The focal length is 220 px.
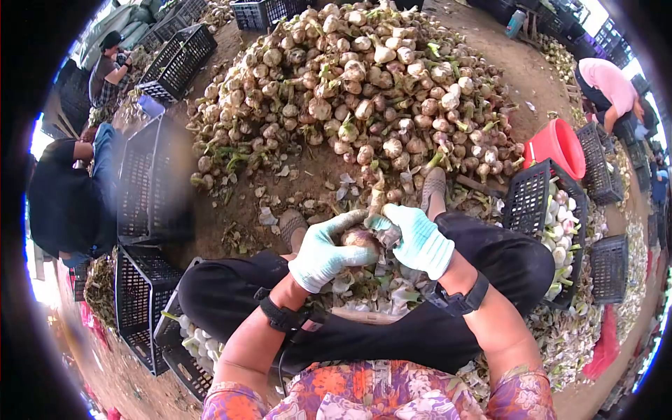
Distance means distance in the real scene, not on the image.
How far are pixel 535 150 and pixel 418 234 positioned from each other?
0.777 m

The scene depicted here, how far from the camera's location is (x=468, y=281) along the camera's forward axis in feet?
0.754

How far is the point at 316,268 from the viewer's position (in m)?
0.250

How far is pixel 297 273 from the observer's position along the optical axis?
9.89 inches

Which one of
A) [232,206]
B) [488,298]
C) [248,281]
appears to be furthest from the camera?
[232,206]

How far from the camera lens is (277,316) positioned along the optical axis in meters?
0.242

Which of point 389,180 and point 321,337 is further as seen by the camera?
point 389,180

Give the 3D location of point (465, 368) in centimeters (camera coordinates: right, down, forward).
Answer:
(35.0, 48.6, 49.2)

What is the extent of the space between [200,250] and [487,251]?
2.834 feet

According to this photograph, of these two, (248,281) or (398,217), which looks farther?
(248,281)

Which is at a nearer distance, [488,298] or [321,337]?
[488,298]

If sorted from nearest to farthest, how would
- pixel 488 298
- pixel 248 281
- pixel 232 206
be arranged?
pixel 488 298 → pixel 248 281 → pixel 232 206

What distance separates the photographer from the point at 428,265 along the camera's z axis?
0.242 meters

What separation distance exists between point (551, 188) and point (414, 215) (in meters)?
0.648

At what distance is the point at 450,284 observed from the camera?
238 millimetres

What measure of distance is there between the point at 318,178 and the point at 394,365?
54.7 centimetres

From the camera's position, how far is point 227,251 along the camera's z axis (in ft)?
2.070

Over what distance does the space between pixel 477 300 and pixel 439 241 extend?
0.295 feet

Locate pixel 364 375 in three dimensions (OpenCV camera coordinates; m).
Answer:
(0.012, 0.215, 0.234)

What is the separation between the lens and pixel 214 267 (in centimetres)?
31.2

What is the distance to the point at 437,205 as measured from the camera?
0.580 meters

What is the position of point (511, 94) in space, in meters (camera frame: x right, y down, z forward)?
(0.816, -0.641, 0.770)

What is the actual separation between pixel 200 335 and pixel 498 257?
768 millimetres
